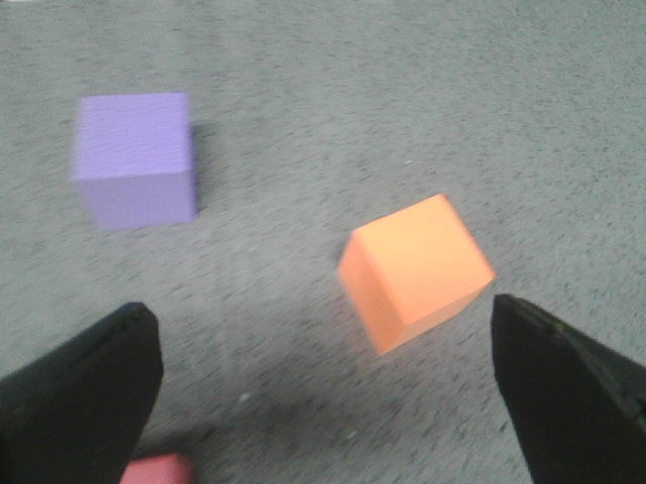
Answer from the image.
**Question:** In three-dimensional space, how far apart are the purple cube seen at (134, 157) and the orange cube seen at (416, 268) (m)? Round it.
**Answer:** 0.17

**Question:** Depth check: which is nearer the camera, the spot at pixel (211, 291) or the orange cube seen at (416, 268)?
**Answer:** orange cube seen at (416, 268)

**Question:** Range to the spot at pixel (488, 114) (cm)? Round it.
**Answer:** 41

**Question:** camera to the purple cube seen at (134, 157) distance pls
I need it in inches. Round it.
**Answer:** 11

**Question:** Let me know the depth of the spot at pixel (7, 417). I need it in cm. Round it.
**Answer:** 6

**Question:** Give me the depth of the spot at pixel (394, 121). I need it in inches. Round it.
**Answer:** 15

